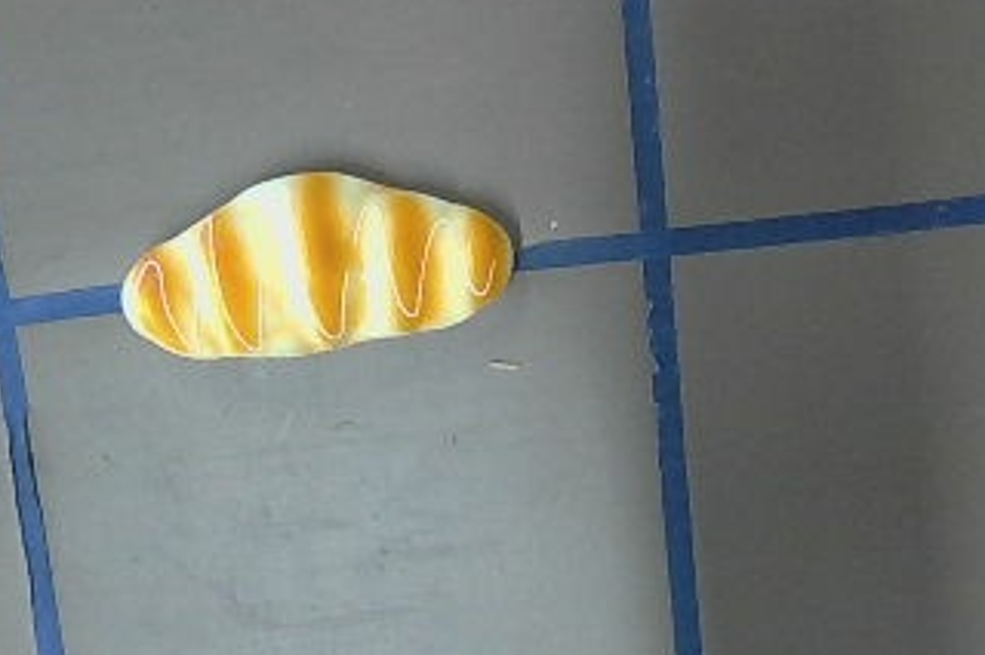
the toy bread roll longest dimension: 13.1 centimeters
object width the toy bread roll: 6.1 centimeters
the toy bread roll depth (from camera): 48.5 centimeters
